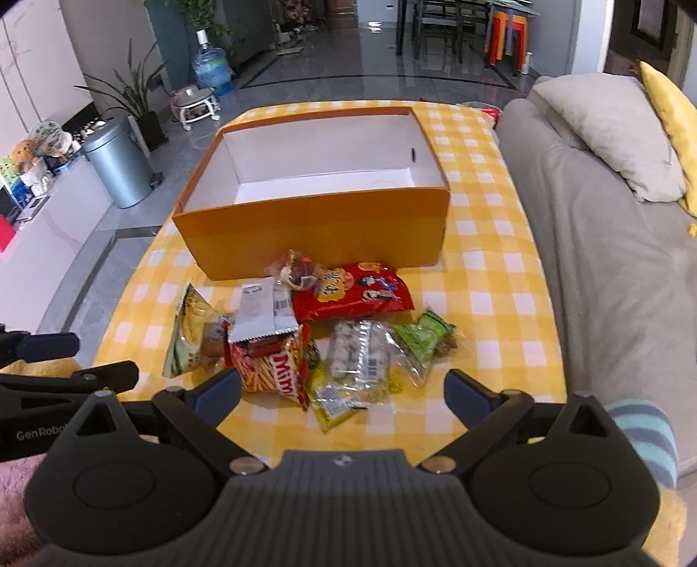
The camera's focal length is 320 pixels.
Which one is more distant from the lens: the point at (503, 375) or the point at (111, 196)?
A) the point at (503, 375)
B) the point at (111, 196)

B)

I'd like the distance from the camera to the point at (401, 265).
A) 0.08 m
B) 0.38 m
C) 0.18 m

B)

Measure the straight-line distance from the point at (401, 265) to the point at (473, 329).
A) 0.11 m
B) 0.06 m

A)

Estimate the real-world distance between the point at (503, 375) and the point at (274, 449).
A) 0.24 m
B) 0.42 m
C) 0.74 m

A)

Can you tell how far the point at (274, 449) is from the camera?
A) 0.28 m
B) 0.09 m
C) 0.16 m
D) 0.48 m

A)

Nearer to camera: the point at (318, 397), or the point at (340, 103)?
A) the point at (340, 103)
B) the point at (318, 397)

B)

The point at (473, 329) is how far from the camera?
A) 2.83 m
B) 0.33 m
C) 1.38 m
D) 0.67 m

B)

